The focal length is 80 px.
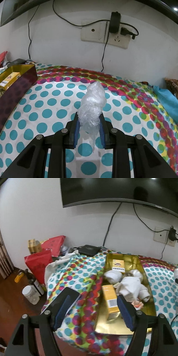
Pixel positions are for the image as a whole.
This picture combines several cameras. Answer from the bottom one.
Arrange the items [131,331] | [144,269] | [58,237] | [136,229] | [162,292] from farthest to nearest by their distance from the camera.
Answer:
[58,237], [136,229], [144,269], [162,292], [131,331]

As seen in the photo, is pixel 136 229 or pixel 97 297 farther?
pixel 136 229

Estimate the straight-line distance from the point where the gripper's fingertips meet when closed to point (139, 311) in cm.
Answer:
7.7

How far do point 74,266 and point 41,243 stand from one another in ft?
1.324

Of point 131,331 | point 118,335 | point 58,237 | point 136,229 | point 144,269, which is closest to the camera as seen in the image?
point 118,335

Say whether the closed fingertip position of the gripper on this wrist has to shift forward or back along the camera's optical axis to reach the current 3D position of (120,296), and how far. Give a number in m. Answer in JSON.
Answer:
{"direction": "back", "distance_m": 0.027}

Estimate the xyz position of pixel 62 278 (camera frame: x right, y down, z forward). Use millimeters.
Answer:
(-114, 48, 350)

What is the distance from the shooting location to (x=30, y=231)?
68.6 cm

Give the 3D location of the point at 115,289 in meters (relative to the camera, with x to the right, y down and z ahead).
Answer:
(0.081, 0.070, 0.245)

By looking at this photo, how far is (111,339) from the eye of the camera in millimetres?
149

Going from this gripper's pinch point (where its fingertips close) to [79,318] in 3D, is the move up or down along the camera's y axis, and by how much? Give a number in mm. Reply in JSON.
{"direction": "down", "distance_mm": 100}

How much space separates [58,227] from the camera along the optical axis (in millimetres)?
563

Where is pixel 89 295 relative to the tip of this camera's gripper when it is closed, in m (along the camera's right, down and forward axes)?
(-0.004, 0.052, 0.145)

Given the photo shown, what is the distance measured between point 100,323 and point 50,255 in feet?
1.214

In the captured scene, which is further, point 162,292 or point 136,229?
point 136,229

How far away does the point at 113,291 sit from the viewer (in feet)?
0.692

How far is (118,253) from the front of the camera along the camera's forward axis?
49.1 cm

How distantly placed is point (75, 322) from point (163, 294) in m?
0.335

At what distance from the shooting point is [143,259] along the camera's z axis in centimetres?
41.7

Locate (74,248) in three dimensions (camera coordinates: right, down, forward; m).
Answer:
(-0.094, -0.125, 0.547)

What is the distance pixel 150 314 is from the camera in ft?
0.511

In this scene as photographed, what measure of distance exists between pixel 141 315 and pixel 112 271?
9.17 inches

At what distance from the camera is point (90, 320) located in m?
0.199

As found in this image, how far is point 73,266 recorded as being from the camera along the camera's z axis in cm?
40.4

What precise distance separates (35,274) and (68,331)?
37.0cm

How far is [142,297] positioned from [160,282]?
171mm

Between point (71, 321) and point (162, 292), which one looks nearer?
point (71, 321)
